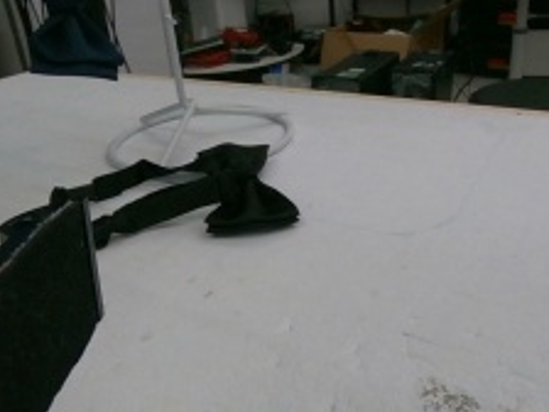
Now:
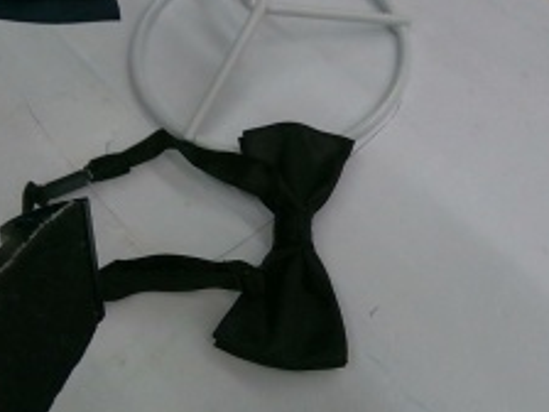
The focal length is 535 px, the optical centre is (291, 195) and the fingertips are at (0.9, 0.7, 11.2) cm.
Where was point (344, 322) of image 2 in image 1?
[291, 200]
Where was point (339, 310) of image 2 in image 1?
[286, 197]
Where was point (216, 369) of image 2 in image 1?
[212, 246]
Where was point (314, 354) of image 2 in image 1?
[274, 211]
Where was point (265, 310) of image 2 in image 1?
[237, 206]
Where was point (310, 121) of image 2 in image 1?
[238, 143]
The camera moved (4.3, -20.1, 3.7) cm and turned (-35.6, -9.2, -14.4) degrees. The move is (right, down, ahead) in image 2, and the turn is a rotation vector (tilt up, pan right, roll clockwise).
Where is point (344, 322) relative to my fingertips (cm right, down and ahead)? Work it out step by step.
In image 1: (291, 200)
Lens distortion: small
Corrected for the turn = (291, 200) rotated by (35.6, 9.2, 14.4) degrees = (438, -167)
Shift in y = -167 − 322 = -489 px
Pixels from centre = -167 − 195 = -362 px
Depth = (focal length × move down − pixels from centre × move ahead) ÷ shift = (535 × (-20.1) − (-362) × 3.7) ÷ (-489) = (-10753.5 − (-1339.4)) ÷ (-489) = -9414.1 ÷ (-489) = 19.3 cm
Right of the camera = (x − centre x) × depth ÷ focal length = (344 − 291) × 19.3 ÷ 535 = 1.9 cm
Down from the camera = (y − centre y) × depth ÷ focal length = (322 − 195) × 19.3 ÷ 535 = 4.6 cm
Offset = (right, down, depth) − fingertips = (1.9, 4.6, 19.3) − (0.9, 0.7, 11.2) = (1.0, 3.9, 8.1) cm
Between the fingers? no
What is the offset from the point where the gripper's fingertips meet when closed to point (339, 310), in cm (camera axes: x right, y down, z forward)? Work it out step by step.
In image 1: (286, 197)
Lens distortion: small
Corrected for the turn = (286, 197) rotated by (35.6, 9.2, 14.4) degrees = (433, -173)
Shift in y = -173 − 310 = -483 px
Pixels from centre = -173 − 195 = -368 px
Depth = (focal length × move down − pixels from centre × move ahead) ÷ shift = (535 × (-20.1) − (-368) × 3.7) ÷ (-483) = (-10753.5 − (-1361.6)) ÷ (-483) = -9391.9 ÷ (-483) = 19.4 cm
Right of the camera = (x − centre x) × depth ÷ focal length = (339 − 291) × 19.4 ÷ 535 = 1.7 cm
Down from the camera = (y − centre y) × depth ÷ focal length = (310 − 195) × 19.4 ÷ 535 = 4.2 cm
Offset = (right, down, depth) − fingertips = (1.7, 4.2, 19.4) − (0.9, 0.7, 11.2) = (0.8, 3.5, 8.2) cm
Between the fingers? no
